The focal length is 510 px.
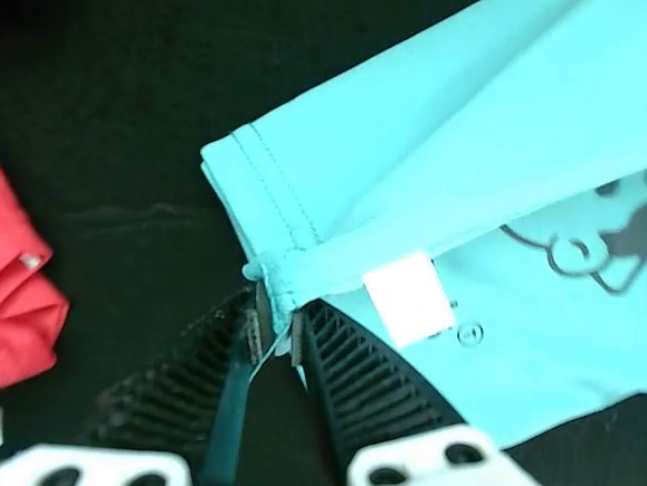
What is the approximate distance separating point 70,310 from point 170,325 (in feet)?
0.137

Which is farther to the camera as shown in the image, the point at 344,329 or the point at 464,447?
the point at 344,329

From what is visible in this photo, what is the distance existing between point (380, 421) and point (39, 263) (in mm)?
159

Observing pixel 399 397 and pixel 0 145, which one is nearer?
pixel 399 397

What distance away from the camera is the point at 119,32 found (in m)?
0.174

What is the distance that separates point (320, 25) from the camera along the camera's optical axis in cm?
17.4

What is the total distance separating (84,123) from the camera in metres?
0.185

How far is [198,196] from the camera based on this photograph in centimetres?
19.4

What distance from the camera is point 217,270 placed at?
205 millimetres

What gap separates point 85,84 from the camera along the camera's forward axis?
7.08 inches

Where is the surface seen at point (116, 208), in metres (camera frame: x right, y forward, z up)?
(-0.080, 0.196, 0.013)

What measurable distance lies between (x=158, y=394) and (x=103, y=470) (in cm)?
2.1

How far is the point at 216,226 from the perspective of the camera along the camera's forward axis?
19.8 centimetres

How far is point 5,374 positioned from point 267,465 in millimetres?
121

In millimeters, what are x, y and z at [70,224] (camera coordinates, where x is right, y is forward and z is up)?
(-99, 200, 7)

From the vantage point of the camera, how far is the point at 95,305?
8.40 inches

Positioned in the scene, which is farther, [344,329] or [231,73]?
[231,73]

